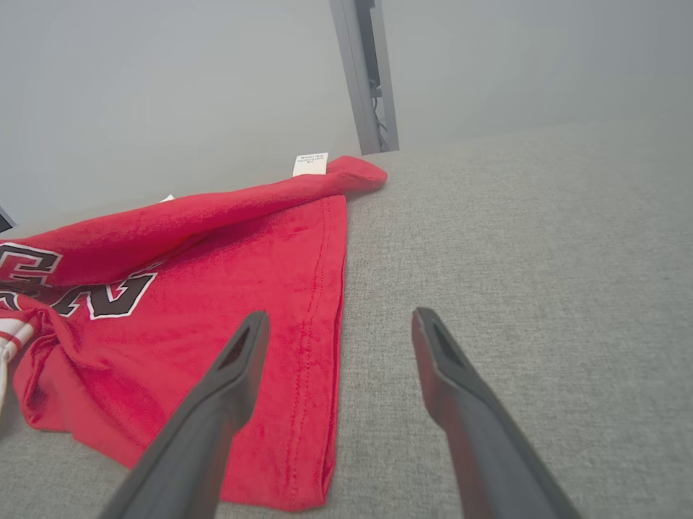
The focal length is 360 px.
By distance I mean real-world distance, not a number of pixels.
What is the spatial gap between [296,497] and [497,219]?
0.594 feet

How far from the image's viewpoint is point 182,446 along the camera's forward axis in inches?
2.42

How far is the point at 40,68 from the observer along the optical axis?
23.11 inches

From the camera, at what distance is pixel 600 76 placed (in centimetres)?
51.6

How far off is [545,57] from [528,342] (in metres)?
0.533

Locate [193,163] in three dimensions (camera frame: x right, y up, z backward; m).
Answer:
(-0.302, 0.189, -0.688)

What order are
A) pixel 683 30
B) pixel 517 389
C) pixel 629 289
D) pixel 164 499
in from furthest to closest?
pixel 683 30 → pixel 629 289 → pixel 517 389 → pixel 164 499

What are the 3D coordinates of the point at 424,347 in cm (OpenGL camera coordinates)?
(2.0, -2.2, -9.1)

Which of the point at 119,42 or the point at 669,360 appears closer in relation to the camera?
the point at 669,360

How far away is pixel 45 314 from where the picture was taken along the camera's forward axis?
20.8 centimetres

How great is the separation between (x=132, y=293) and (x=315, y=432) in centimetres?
17.0

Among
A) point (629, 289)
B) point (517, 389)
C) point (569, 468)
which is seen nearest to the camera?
point (569, 468)

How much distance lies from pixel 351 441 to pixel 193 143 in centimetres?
66.7

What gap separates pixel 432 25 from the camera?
512 millimetres

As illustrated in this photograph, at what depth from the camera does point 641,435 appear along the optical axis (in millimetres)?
114

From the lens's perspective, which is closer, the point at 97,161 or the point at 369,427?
the point at 369,427

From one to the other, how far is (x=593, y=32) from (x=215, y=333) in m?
0.617

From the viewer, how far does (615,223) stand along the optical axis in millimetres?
193

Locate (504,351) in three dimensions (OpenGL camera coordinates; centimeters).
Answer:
(6.5, -3.8, -14.9)

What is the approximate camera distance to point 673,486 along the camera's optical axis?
4.04 inches

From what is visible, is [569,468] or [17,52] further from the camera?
[17,52]

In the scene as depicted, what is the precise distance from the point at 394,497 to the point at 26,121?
903 mm

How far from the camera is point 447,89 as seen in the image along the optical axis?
562 millimetres
